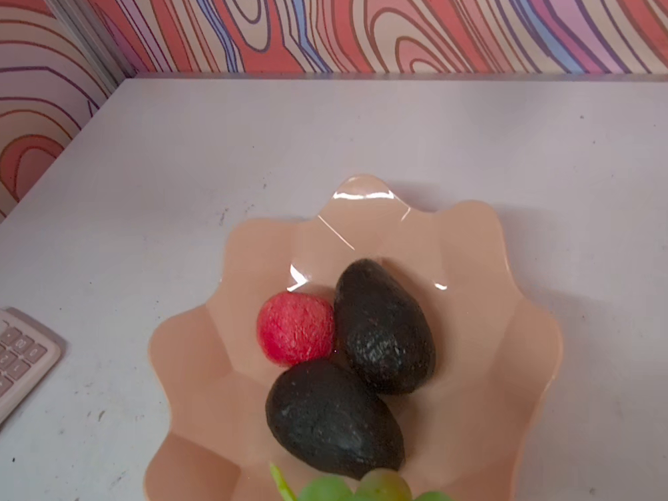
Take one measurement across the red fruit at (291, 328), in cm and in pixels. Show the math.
Real span ≈ 5.1 cm
Opposite edges: (257, 328), (334, 328)
Span in pixels = 334 − 257 = 77 px
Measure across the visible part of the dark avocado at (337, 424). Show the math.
Real span ≈ 5.5 cm
Opposite edges: (303, 461), (370, 389)
Span in pixels = √((370 − 303)² + (461 − 389)²) = 98 px
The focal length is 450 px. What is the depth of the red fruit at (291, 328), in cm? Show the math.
Depth = focal length × real span / span in pixels = 450 × 5.1 / 77 = 29.8 cm
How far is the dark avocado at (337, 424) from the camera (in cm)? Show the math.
Depth = focal length × real span / span in pixels = 450 × 5.5 / 98 = 25.3 cm
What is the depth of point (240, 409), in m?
0.309
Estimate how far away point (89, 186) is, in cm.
53.9
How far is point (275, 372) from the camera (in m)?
0.330
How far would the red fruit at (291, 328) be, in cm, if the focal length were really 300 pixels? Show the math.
Depth = focal length × real span / span in pixels = 300 × 5.1 / 77 = 19.9 cm
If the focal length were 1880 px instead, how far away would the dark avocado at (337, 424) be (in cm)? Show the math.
Depth = focal length × real span / span in pixels = 1880 × 5.5 / 98 = 105.5 cm
